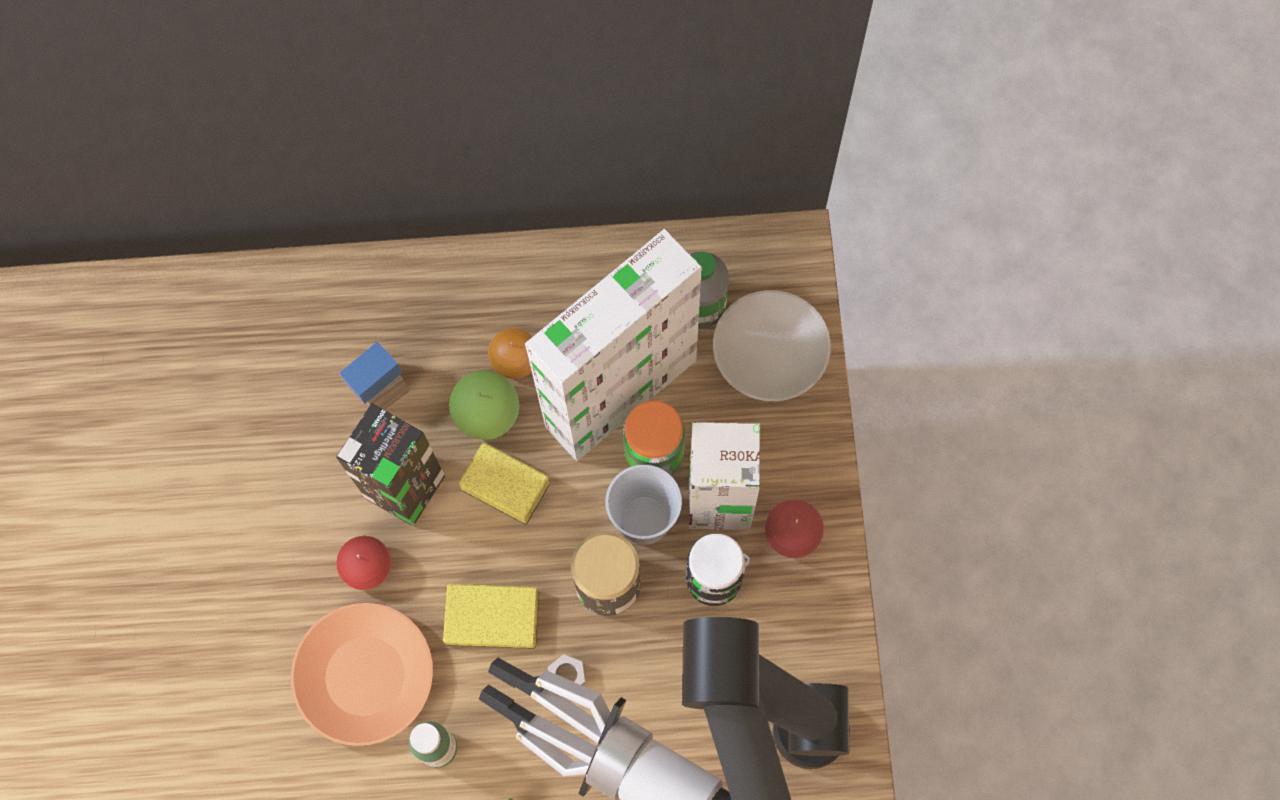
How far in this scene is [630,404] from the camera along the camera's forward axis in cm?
190.1

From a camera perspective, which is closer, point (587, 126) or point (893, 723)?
point (587, 126)

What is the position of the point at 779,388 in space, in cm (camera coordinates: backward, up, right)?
(-194.1, 1.4, 16.4)

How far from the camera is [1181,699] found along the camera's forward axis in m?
2.64

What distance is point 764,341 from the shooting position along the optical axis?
6.448 feet

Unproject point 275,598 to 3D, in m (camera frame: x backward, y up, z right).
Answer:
(-1.885, -0.227, -0.416)

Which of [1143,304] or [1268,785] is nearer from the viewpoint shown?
[1268,785]

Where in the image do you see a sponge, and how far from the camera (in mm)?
[491,616], 1851 mm

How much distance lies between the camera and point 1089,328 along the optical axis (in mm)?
2834

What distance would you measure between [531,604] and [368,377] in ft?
1.04

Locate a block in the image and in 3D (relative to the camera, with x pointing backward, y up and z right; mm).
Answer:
[370,372], at (-1878, 31, -307)

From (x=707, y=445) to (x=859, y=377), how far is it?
1132 millimetres

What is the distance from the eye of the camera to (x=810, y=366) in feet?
6.39

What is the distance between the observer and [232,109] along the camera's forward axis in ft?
5.79

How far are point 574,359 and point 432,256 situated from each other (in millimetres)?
426

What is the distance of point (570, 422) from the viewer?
177.7 cm

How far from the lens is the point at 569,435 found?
6.023ft

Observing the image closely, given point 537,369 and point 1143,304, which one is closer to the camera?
point 537,369

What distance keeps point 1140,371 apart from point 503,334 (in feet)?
4.41
